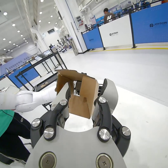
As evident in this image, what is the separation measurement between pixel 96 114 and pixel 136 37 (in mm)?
3230

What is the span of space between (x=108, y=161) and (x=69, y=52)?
5534 millimetres

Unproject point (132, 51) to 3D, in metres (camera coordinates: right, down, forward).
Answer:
(1.563, -1.046, 2.469)

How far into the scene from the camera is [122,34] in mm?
2685

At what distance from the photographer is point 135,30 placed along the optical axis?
227.3cm

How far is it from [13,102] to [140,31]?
10.528 feet

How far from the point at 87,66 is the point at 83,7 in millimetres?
4047

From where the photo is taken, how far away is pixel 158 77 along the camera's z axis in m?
1.34

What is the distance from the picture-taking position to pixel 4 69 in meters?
3.05

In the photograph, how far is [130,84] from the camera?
1.47 meters

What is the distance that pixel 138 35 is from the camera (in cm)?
230.7

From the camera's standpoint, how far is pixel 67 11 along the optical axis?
124.18 inches

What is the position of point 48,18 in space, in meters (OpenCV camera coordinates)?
(-2.331, -4.338, 4.650)

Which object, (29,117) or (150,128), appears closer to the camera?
(150,128)

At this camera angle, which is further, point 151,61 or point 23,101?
point 151,61

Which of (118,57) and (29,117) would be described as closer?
(29,117)

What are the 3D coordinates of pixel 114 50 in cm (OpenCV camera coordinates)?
(123.1, -137.0, 316.2)

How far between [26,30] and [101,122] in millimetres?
6956

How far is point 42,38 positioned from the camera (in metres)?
4.83

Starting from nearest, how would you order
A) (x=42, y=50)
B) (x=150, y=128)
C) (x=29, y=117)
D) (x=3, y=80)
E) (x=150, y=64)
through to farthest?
(x=150, y=128)
(x=150, y=64)
(x=29, y=117)
(x=3, y=80)
(x=42, y=50)

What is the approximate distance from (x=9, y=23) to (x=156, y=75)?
20.423ft

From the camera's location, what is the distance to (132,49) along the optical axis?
2.60 meters

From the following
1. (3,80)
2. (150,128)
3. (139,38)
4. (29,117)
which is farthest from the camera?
(3,80)
